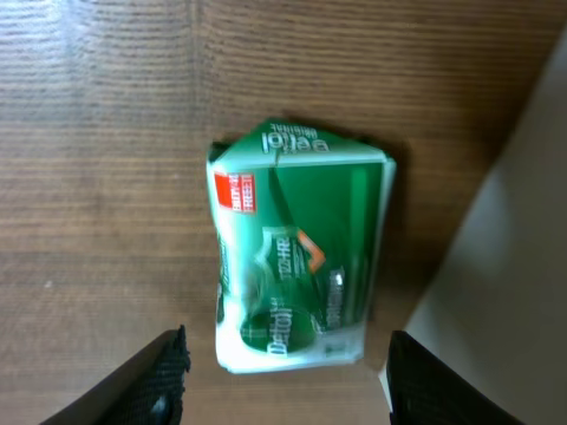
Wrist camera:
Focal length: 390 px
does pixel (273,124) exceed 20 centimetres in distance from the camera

no

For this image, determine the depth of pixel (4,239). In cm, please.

14.4 centimetres

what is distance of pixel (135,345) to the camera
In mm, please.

174 millimetres

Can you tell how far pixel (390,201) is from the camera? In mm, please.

144 millimetres

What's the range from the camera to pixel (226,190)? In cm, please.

10.8 centimetres

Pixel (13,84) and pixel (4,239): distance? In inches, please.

2.4 inches

